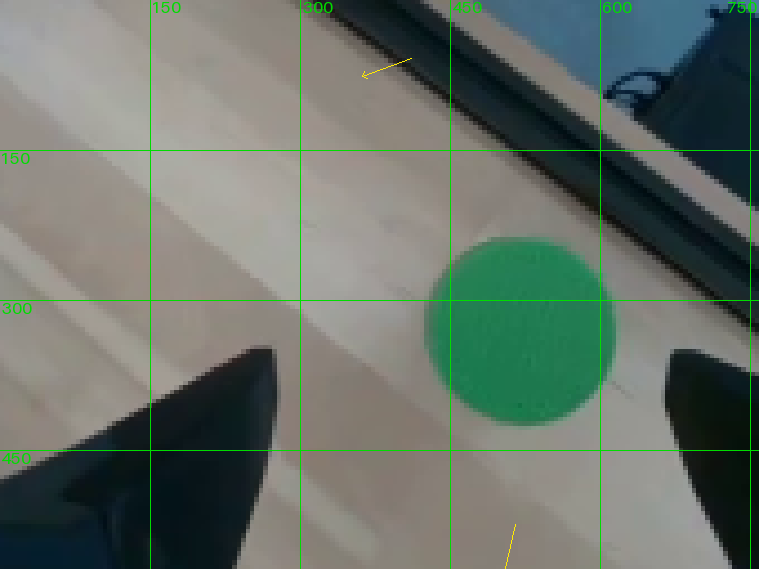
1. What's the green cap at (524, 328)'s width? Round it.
roughly 2 in
